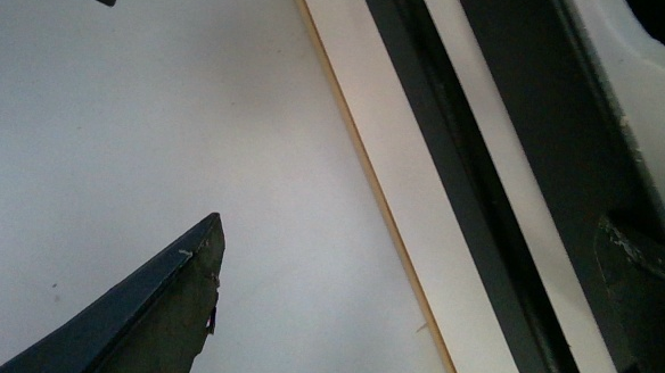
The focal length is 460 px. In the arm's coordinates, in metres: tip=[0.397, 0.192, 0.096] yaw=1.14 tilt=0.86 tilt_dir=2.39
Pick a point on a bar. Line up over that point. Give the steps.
Bar: pixel (433, 108)
Spot straight below the gripper: (277, 242)
Gap right in the image ≈ 0.001 m
Gap up in the image ≈ 0.024 m
Image right, in the arm's axes = (cos(yaw), sin(yaw)) = (cos(1.14), sin(1.14)) = (0.418, 0.909)
Image up, in the arm's axes = (-sin(yaw), cos(yaw)) = (-0.909, 0.418)
Move = gap right × image right + gap up × image up = 0.001 × (0.418, 0.909) + 0.024 × (-0.909, 0.418) = (-0.021, 0.011) m
Target = tip + move = (0.397, 0.192) + (-0.021, 0.011) = (0.376, 0.203) m
Length of the move = √((-0.021)² + 0.011²) = 0.024 m
Lined up before the move (within 0.02 m)? 0.024 ≥ 0.02, so no
